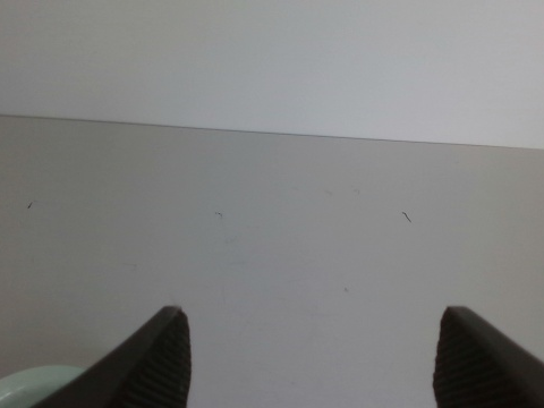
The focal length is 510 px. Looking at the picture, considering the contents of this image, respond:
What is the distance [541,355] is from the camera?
45.8 cm

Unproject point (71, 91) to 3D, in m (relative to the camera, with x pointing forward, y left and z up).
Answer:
(0.657, 0.253, 0.143)

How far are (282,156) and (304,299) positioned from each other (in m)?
0.203

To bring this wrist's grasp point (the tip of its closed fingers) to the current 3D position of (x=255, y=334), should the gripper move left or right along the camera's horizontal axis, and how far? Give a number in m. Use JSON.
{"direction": "left", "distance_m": 0.025}

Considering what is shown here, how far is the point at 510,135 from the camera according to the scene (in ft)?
2.001

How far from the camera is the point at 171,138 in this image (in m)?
0.676

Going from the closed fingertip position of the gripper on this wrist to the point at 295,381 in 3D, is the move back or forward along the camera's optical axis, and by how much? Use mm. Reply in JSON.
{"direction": "forward", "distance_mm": 342}

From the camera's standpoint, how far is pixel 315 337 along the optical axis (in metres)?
0.486

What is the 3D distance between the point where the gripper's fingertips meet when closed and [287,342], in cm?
37.9

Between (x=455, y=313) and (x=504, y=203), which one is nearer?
(x=455, y=313)

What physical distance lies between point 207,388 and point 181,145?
32.1cm

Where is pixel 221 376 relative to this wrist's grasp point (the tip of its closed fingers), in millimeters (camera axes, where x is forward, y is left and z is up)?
(351, 55, -126)

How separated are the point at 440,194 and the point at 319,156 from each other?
5.96 inches

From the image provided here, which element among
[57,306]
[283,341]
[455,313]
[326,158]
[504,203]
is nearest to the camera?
[455,313]

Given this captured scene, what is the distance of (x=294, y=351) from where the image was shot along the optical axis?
1.568ft

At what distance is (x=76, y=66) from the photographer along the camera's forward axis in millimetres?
624

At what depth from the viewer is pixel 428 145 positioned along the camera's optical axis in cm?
63.4

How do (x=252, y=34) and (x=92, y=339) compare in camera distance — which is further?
(x=252, y=34)

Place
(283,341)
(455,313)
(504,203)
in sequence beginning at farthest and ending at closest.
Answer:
(504,203), (283,341), (455,313)

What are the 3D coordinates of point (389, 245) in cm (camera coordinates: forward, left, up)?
(54.2, -12.5, -4.4)

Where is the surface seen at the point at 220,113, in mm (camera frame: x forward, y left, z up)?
(651, 65, 114)

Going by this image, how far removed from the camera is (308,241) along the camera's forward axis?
555mm

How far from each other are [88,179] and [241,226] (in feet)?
0.689

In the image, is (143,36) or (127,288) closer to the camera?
(127,288)

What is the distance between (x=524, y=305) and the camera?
48.9 centimetres

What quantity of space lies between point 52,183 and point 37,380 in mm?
259

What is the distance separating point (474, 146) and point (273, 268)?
0.296m
